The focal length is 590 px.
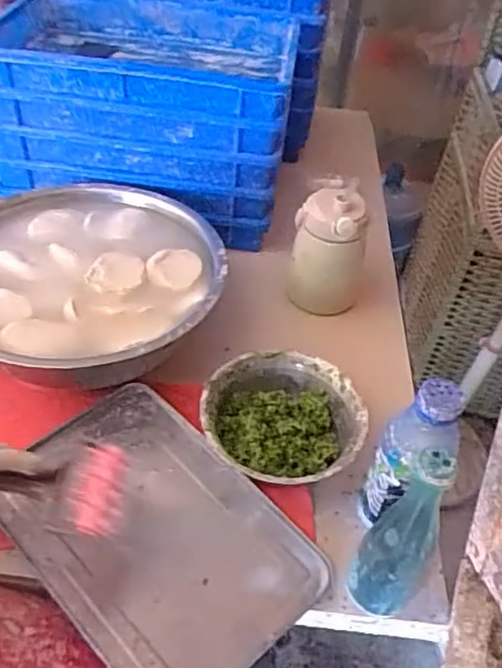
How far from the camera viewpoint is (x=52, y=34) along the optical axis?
110.1 cm

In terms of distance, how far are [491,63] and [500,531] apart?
143.5 centimetres

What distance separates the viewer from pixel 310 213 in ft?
2.723

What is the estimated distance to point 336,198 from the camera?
2.682 ft

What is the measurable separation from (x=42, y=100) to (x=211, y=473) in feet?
1.999

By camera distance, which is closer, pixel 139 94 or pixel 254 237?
pixel 139 94

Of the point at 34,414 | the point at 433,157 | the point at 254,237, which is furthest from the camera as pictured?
the point at 433,157

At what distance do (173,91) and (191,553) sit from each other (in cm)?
62.2

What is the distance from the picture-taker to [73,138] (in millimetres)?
915

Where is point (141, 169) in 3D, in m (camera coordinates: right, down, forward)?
(-0.174, -0.261, 0.933)

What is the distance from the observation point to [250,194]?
93.3cm

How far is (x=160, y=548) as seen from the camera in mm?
619

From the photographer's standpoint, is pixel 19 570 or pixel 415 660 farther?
pixel 415 660

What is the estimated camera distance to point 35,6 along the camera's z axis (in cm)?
107.7

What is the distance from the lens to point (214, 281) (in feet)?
2.555

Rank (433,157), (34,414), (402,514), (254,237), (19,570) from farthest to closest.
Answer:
(433,157), (254,237), (34,414), (19,570), (402,514)

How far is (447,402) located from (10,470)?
0.415 meters

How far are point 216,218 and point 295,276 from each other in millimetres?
185

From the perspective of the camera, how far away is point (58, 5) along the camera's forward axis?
1.084m

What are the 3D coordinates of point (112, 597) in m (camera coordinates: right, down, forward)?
(-0.137, 0.262, 0.581)

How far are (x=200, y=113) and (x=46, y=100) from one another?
0.772ft

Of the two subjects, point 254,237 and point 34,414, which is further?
point 254,237

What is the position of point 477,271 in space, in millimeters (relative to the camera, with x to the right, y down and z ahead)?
(537, -148, 1412)
